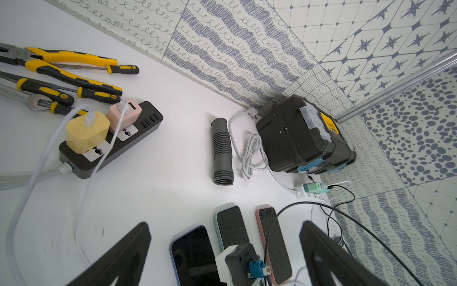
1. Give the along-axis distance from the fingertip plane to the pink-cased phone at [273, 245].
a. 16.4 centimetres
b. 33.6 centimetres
a
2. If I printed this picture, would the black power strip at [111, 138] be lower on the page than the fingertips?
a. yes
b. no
b
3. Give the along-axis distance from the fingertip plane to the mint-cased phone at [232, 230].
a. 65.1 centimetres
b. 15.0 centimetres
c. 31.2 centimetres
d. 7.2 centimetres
b
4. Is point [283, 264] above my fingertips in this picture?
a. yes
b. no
b
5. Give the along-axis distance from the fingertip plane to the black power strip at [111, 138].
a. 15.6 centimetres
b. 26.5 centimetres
a
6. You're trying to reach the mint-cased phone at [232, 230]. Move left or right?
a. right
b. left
a
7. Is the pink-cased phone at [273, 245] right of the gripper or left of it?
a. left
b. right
b
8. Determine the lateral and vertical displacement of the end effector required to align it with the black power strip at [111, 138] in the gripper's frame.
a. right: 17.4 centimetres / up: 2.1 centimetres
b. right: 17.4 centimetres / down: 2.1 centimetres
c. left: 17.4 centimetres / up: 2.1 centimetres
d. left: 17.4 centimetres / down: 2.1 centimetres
d
